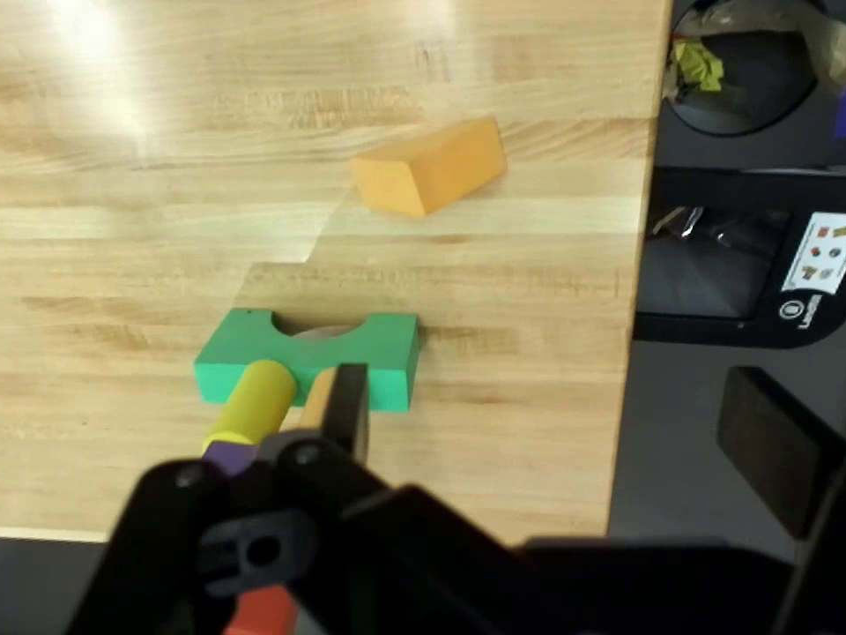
[request] From end to end, how long is the block at column 413, row 175?
[A] 0.101 m
[B] 0.205 m
[C] 0.049 m
[reply] [A]
[request] For a two-finger grasp, how wide is the block at column 413, row 175?
[A] 0.049 m
[B] 0.502 m
[C] 0.106 m
[D] 0.231 m
[reply] [A]
